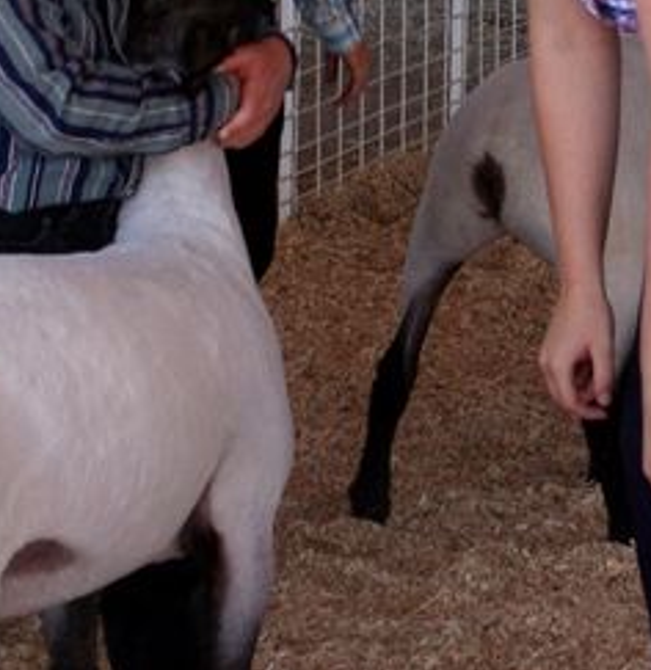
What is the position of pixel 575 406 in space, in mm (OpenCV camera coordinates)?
(297, 85, 3220)

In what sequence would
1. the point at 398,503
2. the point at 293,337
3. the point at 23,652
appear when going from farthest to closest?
1. the point at 293,337
2. the point at 398,503
3. the point at 23,652

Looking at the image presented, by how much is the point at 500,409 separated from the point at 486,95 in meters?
0.94

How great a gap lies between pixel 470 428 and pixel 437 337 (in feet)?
2.26

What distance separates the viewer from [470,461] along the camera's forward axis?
229 inches

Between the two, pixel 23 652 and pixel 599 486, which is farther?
pixel 599 486

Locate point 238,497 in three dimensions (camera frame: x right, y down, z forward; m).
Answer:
(-0.11, 0.20, 3.31)

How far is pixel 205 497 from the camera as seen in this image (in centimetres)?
330

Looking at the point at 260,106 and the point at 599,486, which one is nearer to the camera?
the point at 260,106

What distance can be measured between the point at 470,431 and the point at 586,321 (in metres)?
2.86

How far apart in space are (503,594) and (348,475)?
837mm

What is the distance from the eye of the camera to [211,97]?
131 inches

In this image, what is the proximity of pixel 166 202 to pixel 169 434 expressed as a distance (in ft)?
1.39

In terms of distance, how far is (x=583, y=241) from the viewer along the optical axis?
124 inches

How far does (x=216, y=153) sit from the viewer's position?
3484mm

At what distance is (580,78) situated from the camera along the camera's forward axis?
3.14m

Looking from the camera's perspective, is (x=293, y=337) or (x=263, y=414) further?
(x=293, y=337)

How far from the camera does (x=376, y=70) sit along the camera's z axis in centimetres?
848

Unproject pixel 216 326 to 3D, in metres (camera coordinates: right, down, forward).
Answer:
(-0.13, -0.01, 3.27)

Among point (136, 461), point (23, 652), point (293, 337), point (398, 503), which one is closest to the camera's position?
point (136, 461)

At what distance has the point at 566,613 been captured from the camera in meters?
4.82

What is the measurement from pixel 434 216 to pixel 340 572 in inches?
34.0

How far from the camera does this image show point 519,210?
534 cm
